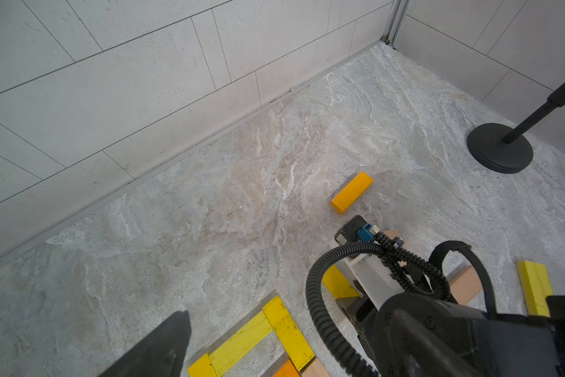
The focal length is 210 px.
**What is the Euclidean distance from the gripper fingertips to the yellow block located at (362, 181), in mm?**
roughly 340 mm

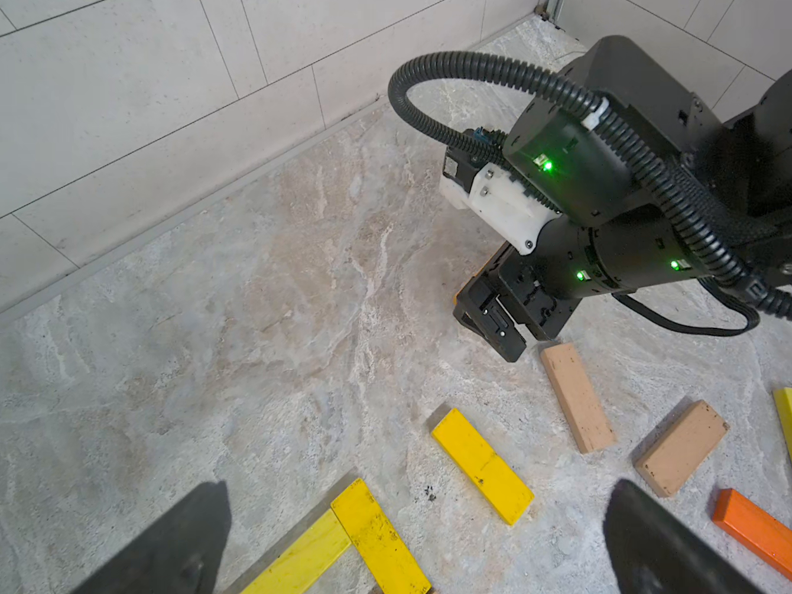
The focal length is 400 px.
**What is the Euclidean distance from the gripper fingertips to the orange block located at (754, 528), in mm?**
roughly 380 mm

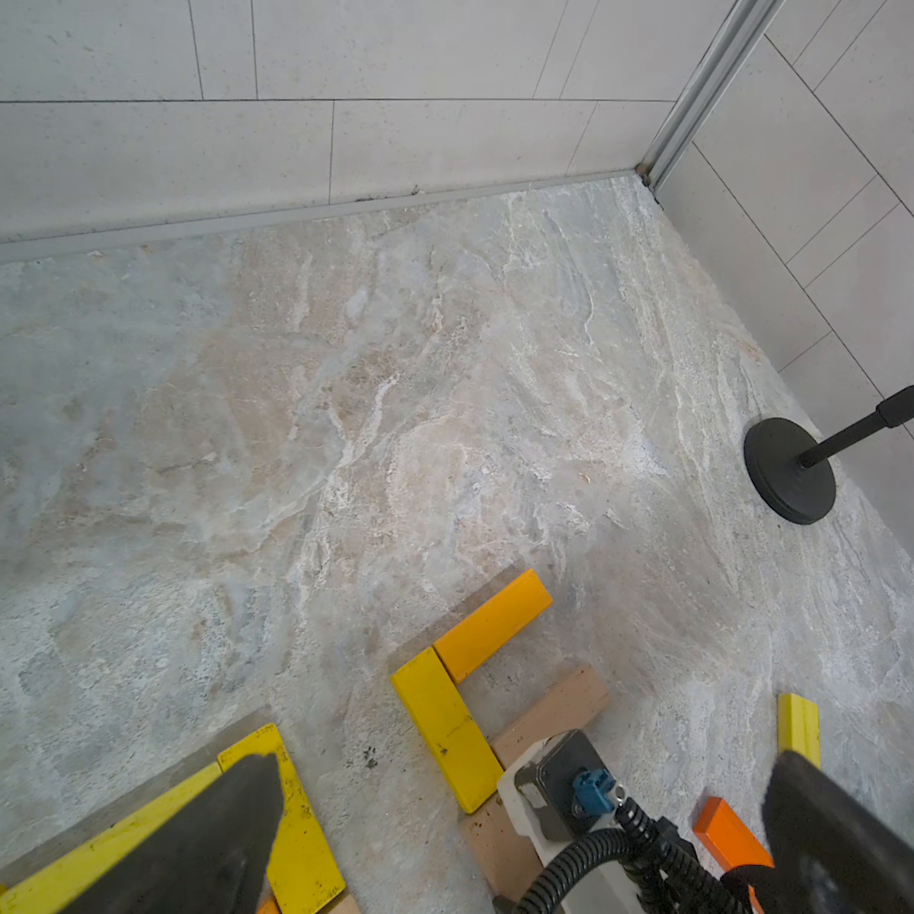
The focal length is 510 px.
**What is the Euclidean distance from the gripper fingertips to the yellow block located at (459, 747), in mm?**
roughly 242 mm

